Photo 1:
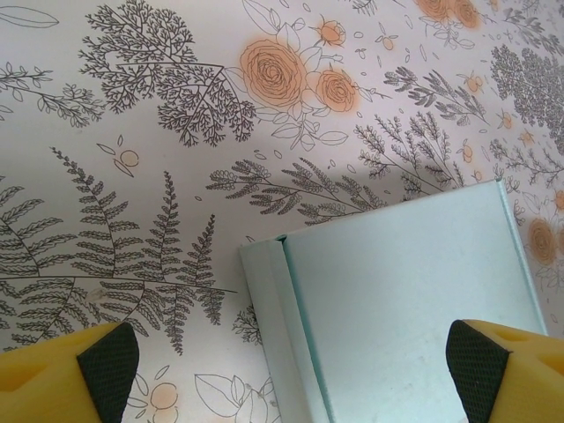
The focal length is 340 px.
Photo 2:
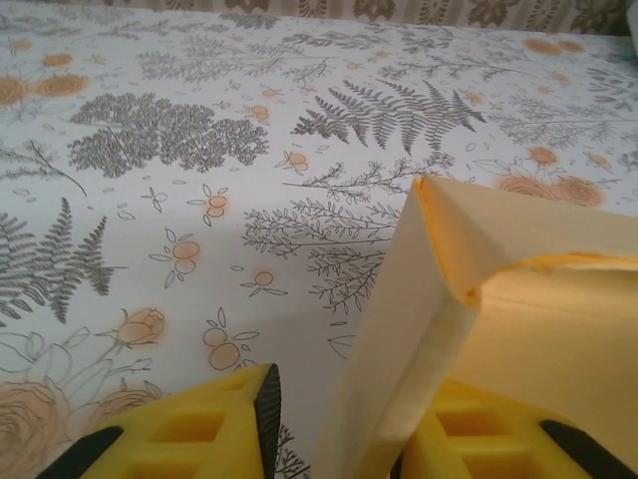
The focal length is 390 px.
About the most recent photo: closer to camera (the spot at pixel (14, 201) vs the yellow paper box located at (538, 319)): the yellow paper box located at (538, 319)
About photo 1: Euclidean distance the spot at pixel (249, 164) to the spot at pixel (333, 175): 51 mm
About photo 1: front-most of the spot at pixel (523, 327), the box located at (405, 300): the box located at (405, 300)
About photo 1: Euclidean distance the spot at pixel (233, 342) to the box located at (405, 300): 79 mm
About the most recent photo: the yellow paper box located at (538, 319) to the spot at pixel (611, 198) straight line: 214 mm
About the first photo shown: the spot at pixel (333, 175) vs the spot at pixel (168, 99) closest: the spot at pixel (168, 99)
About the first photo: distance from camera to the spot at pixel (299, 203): 182 mm
